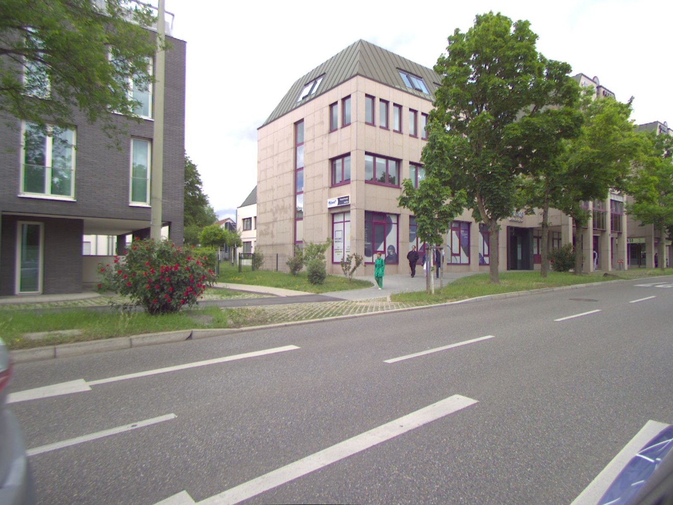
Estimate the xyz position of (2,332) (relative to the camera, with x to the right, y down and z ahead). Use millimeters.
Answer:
(-5013, 1151, 6016)

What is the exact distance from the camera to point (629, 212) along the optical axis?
3991cm

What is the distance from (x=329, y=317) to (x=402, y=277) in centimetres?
1353

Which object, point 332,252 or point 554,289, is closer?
point 554,289

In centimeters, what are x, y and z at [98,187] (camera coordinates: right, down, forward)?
(-904, -236, 1537)

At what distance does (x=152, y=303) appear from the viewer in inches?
322

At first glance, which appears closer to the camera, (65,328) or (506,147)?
(65,328)

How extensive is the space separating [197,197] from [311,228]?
38228 mm

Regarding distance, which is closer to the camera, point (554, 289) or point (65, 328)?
point (65, 328)

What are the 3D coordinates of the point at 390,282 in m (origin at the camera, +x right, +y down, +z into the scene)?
(2.59, 1.36, 20.19)

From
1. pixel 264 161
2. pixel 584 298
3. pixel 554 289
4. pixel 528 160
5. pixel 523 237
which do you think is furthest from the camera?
pixel 523 237

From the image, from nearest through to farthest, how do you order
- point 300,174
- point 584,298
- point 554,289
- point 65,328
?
point 65,328, point 584,298, point 554,289, point 300,174

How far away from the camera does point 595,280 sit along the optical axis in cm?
2078

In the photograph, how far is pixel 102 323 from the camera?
6990mm

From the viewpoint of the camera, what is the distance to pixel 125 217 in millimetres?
15971

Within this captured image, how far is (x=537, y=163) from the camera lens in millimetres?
20163

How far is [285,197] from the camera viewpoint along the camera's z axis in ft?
97.1

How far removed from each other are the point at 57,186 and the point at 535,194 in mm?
23093

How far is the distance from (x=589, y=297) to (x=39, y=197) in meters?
19.2

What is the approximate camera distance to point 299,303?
1271 centimetres

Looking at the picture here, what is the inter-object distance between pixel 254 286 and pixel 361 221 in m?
7.51

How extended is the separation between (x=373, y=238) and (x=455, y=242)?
7900 millimetres

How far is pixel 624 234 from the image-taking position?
131ft
